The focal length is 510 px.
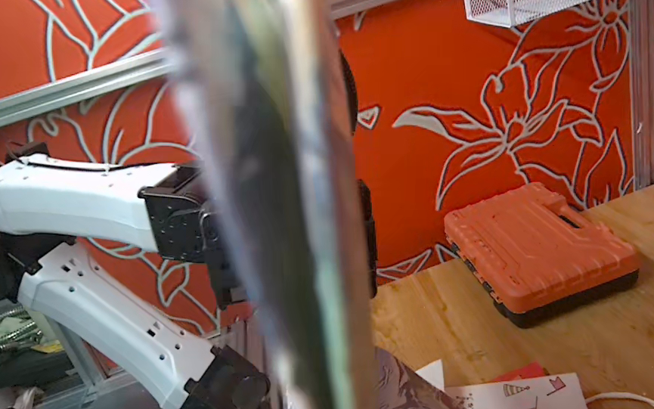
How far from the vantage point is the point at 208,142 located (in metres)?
0.07

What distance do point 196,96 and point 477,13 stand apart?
738 mm

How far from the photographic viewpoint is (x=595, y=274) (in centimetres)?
65.6

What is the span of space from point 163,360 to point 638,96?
85.4 cm

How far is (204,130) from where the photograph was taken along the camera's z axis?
65 millimetres

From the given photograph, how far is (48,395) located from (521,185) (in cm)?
86.7

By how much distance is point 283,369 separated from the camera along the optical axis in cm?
6.8

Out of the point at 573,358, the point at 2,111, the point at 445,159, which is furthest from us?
the point at 445,159

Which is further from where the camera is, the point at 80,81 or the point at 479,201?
the point at 479,201

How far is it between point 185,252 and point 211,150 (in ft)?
1.23

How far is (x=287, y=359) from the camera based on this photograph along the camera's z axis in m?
0.07

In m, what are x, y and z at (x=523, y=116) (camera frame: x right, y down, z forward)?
(0.340, -0.141, 0.851)

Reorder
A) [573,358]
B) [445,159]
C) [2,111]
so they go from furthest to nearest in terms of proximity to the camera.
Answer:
1. [445,159]
2. [2,111]
3. [573,358]

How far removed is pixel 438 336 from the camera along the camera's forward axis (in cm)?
70.6

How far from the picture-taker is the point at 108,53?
0.71 meters

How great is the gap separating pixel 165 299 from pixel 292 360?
0.84 m

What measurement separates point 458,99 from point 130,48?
1.624ft

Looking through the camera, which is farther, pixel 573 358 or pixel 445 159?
pixel 445 159

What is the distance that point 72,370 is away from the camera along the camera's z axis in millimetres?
874

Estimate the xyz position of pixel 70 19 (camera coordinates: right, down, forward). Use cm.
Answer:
(-33.3, -22.6, 69.6)

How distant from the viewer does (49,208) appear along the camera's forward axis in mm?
480

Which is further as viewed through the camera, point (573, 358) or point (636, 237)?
point (636, 237)

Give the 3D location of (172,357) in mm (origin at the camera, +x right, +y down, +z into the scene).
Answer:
(-156, 146, 530)
